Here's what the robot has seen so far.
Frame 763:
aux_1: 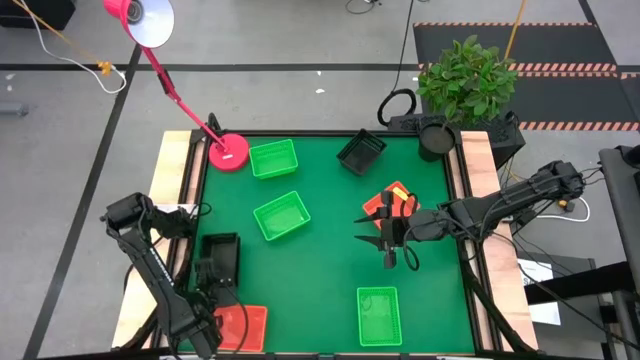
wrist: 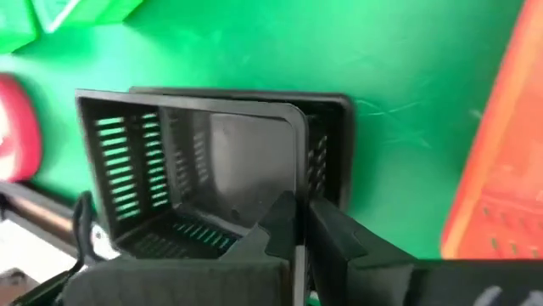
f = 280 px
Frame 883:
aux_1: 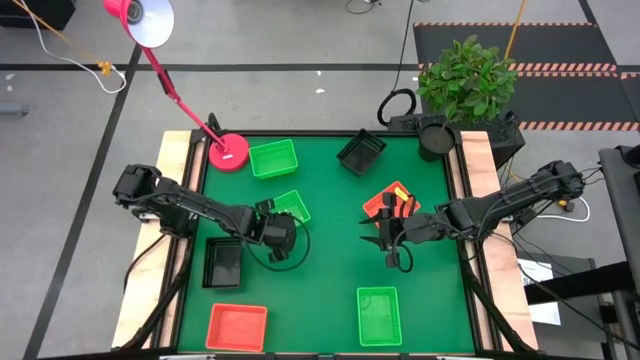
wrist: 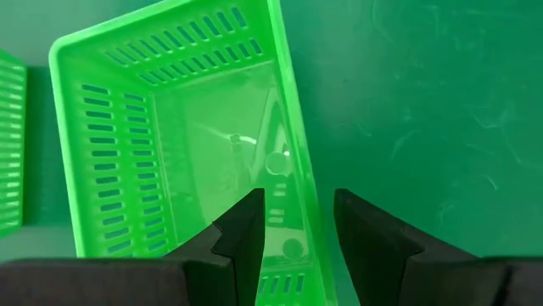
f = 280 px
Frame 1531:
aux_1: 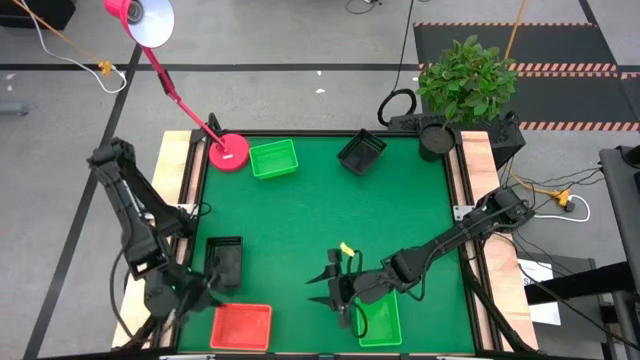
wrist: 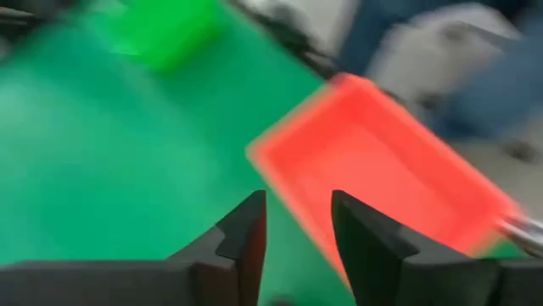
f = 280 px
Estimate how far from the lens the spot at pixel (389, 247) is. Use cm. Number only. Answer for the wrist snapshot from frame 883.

6.4

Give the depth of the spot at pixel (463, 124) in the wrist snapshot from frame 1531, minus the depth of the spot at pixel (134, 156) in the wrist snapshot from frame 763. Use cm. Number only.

38.9

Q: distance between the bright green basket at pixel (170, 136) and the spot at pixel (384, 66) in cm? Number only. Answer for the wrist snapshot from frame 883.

14.1

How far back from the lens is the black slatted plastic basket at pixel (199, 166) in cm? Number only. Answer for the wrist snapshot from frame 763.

20.0

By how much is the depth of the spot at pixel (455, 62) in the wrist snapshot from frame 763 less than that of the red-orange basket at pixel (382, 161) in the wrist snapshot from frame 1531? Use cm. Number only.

10.4

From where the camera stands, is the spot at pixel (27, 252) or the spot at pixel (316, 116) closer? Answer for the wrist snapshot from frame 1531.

spot at pixel (316, 116)

